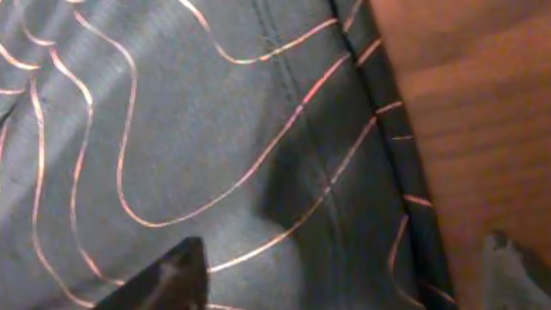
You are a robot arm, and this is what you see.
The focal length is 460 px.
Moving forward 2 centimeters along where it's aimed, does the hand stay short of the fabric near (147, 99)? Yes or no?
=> yes
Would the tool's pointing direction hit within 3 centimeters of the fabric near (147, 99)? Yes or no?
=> no
